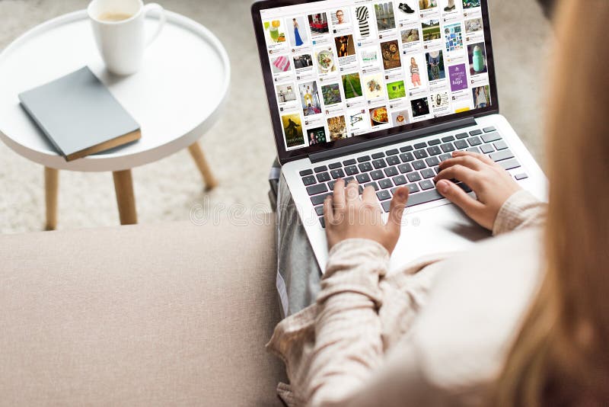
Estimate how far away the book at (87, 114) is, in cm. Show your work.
Edge pixels: (18, 96), (141, 136)
Actual span ≈ 23.4 cm
Apparent span = √((141 - 18)² + (136 - 96)²) = 129 px
Focal length ≈ 570 px
Depth = focal length × actual span / apparent span = 570 × 23.4 / 129 = 103.4 cm
